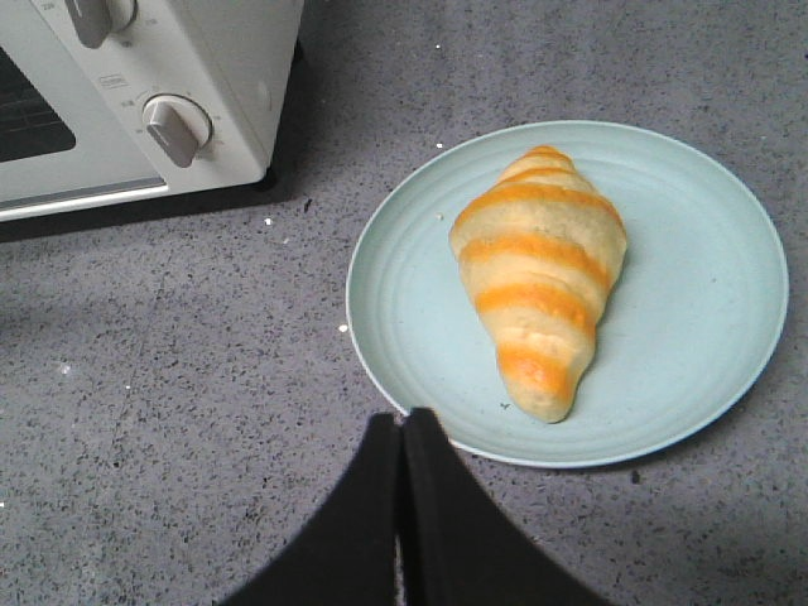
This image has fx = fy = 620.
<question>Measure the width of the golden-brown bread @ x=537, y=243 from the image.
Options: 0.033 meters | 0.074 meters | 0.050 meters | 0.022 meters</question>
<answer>0.074 meters</answer>
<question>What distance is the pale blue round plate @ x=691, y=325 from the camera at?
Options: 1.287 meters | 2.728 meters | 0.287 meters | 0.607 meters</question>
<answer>0.287 meters</answer>
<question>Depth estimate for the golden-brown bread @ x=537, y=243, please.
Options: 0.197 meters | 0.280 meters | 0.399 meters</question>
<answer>0.280 meters</answer>
